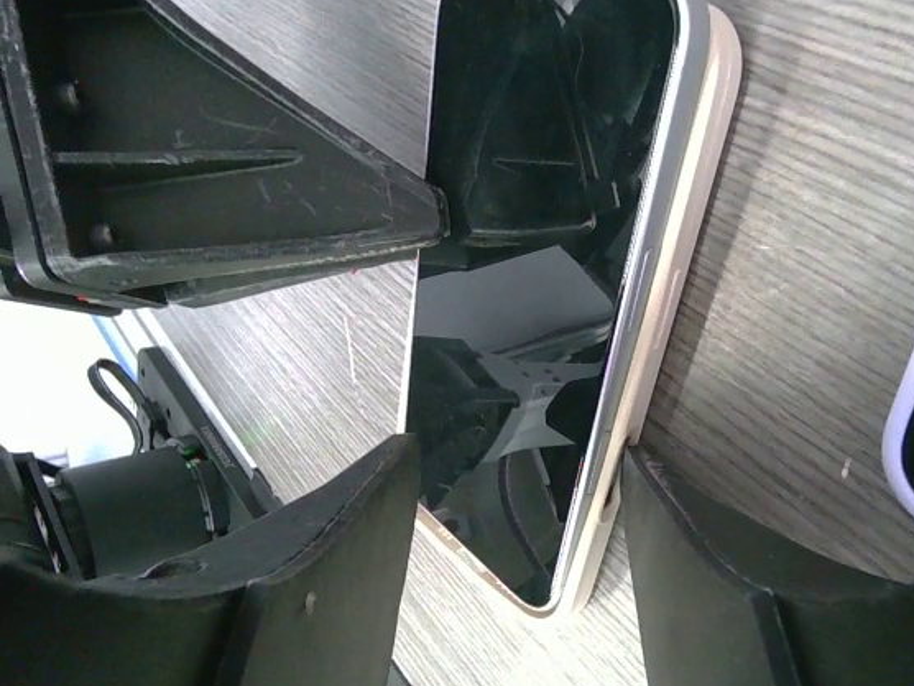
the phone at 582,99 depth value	123 millimetres.
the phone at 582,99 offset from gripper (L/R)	Right 13 millimetres.
